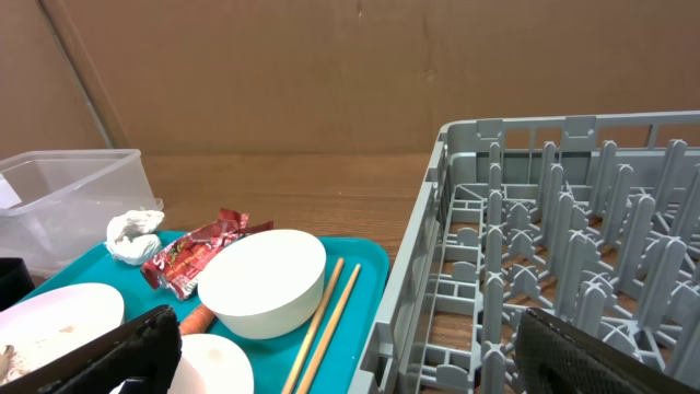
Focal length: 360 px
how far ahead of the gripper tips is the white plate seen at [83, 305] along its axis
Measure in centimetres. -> approximately 22.3 centimetres
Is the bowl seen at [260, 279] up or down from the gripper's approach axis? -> down
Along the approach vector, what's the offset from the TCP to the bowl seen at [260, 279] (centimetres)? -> approximately 19.8 centimetres
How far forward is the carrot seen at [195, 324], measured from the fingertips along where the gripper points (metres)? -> approximately 0.169 metres
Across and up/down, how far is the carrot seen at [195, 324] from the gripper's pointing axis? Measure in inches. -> 5.4 inches to the left; 6.6 inches down
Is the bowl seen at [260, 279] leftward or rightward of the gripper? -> left
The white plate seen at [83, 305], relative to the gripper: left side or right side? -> left
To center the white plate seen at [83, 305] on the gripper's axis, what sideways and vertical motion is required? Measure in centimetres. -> 28.7 centimetres to the left; 19.6 centimetres down
